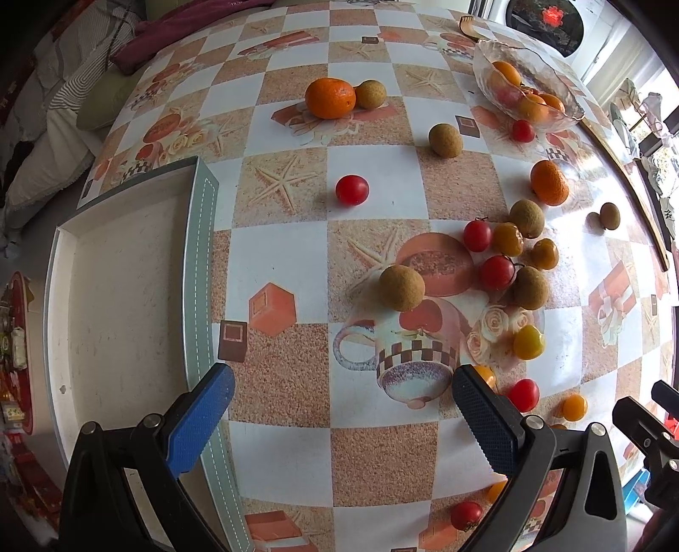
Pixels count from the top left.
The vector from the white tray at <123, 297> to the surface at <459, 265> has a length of 25.0 cm.
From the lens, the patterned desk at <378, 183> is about 16.6 cm away.
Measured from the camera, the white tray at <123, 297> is 15.5 cm away.
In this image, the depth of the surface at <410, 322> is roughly 14.9 cm.
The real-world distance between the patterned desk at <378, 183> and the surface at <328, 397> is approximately 14.0 cm.
